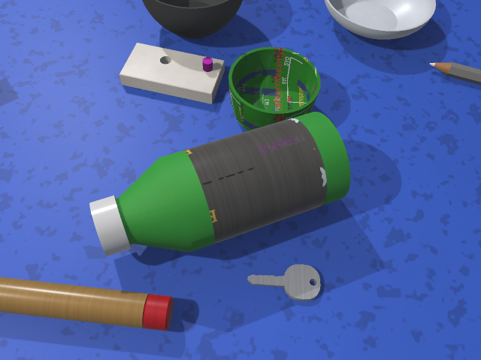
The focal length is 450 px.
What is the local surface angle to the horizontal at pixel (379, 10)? About 0 degrees
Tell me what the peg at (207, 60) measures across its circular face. About 0.7 cm
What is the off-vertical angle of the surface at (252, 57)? About 5 degrees
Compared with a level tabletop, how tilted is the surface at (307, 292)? About 0 degrees
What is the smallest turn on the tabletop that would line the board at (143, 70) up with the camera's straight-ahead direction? About 80 degrees
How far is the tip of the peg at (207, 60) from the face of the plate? About 0.8 cm
